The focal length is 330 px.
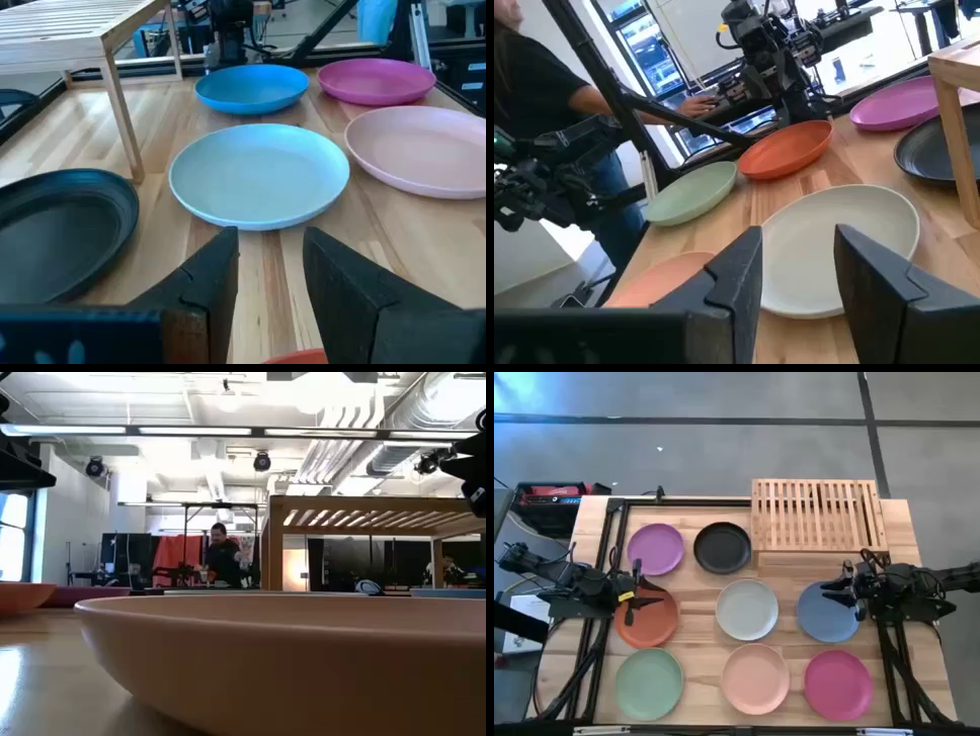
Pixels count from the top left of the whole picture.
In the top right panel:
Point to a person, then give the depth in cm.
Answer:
(498, 61), 94.2 cm

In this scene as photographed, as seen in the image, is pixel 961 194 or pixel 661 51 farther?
pixel 661 51

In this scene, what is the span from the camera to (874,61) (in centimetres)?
290.4

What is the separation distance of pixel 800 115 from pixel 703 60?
8.989ft

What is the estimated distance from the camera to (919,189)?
37.7cm

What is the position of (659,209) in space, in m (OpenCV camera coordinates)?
(-0.153, 0.056, 0.674)

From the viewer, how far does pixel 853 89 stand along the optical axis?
77.1cm

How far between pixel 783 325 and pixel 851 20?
3.130 ft

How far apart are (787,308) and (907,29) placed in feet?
9.974

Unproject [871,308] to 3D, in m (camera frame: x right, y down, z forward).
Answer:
(0.031, 0.029, 0.072)

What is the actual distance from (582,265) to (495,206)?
281.0cm

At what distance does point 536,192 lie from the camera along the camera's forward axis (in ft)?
2.531

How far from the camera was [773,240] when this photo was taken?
0.415 m

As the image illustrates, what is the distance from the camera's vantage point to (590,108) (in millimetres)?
1011

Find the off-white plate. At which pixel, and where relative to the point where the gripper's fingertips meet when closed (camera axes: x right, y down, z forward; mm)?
[804, 248], offset (59, 61, 274)

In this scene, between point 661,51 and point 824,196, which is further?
point 661,51

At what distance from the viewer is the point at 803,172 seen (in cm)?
56.1

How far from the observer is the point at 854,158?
1.703ft

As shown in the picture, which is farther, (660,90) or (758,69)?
(660,90)
